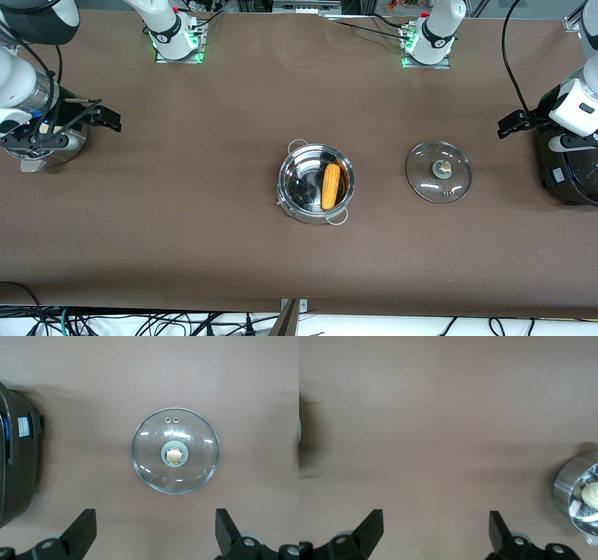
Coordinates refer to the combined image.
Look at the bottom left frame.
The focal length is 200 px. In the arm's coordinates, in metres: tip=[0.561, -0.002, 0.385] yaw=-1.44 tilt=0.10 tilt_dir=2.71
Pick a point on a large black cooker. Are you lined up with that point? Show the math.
Large black cooker: at (16, 460)
Going straight down, the gripper lands at: (172, 437)
Error right in the picture ≈ -0.315 m
Error up in the picture ≈ -0.023 m
Picture right, in the arm's axes = (cos(yaw), sin(yaw)) = (cos(-1.44), sin(-1.44)) = (0.130, -0.991)
Picture up, in the arm's axes = (-sin(yaw), cos(yaw)) = (0.991, 0.130)
Move = error right · picture right + error up · picture up = -0.315 · (0.130, -0.991) + (-0.023) · (0.991, 0.130) = (-0.064, 0.309) m
New position = tip + move = (0.561, -0.002) + (-0.064, 0.309) = (0.497, 0.307) m
Length of the move = √((-0.064)² + 0.309²) = 0.316 m
Lined up (within 0.02 m)? 0.316 ≥ 0.02, so no
